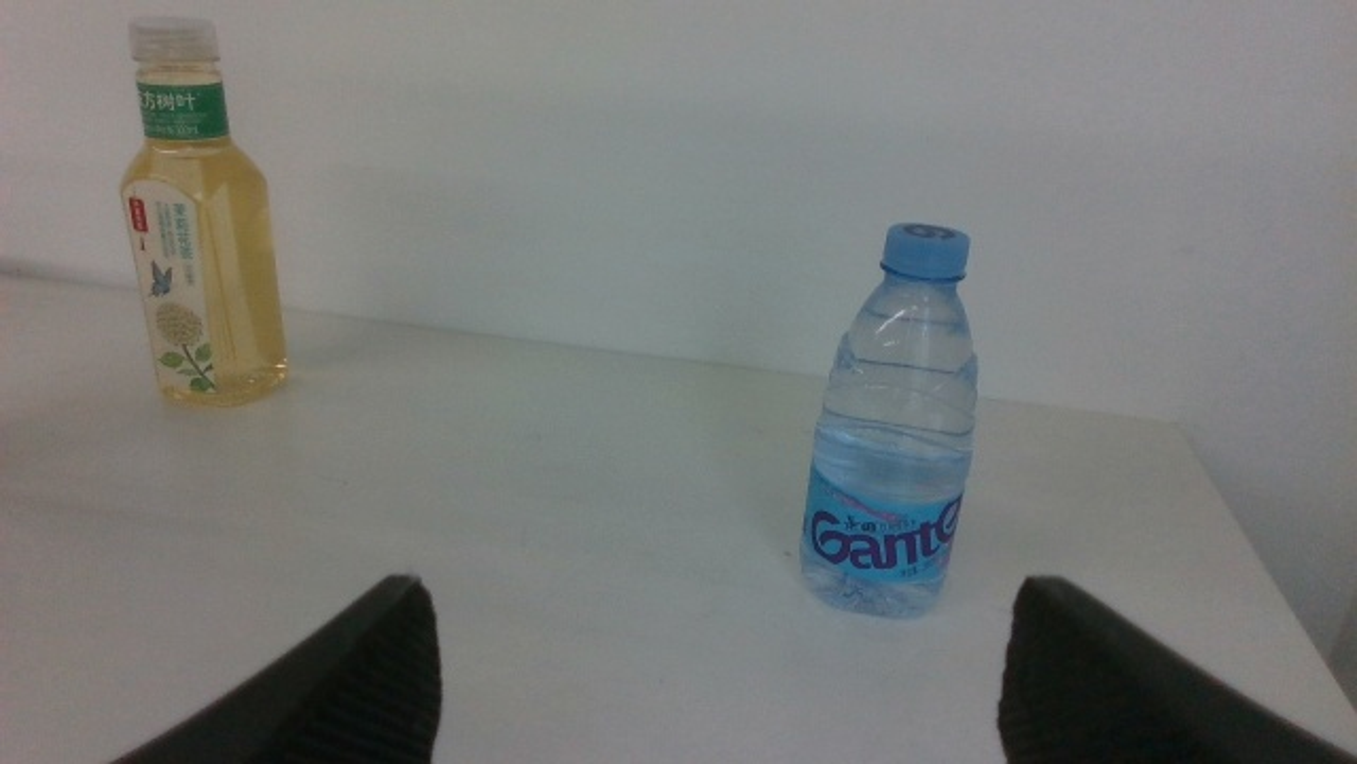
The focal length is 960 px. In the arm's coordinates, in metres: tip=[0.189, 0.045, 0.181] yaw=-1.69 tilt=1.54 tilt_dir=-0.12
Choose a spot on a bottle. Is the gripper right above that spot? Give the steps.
Bottle: at (897, 414)
Spot straight below the gripper: below the image
Gap right in the image ≈ 0.085 m
Gap up in the image ≈ 0.244 m
Image right, in the arm's axes = (cos(yaw), sin(yaw)) = (cos(-1.69), sin(-1.69)) = (-0.119, -0.993)
Image up, in the arm's axes = (-sin(yaw), cos(yaw)) = (0.993, -0.119)
Move = gap right × image right + gap up × image up = 0.085 × (-0.119, -0.993) + 0.244 × (0.993, -0.119) = (0.232, -0.113) m
Target = tip + move = (0.189, 0.045) + (0.232, -0.113) = (0.421, -0.068) m
Distance to move = √(0.232² + (-0.113)²) = 0.258 m
Lined up (within 0.02 m)? 0.258 ≥ 0.02, so no
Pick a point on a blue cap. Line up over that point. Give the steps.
Blue cap: at (925, 247)
Spot straight below the gripper: below the image
Gap right in the image ≈ 0.084 m
Gap up in the image ≈ 0.245 m
Image right, in the arm's axes = (cos(yaw), sin(yaw)) = (cos(-1.69), sin(-1.69)) = (-0.119, -0.993)
Image up, in the arm's axes = (-sin(yaw), cos(yaw)) = (0.993, -0.119)
Move = gap right × image right + gap up × image up = 0.084 × (-0.119, -0.993) + 0.245 × (0.993, -0.119) = (0.233, -0.113) m
Target = tip + move = (0.189, 0.045) + (0.233, -0.113) = (0.422, -0.068) m
Distance to move = √(0.233² + (-0.113)²) = 0.259 m
Already lined up (within 0.02 m)? 0.259 ≥ 0.02, so no
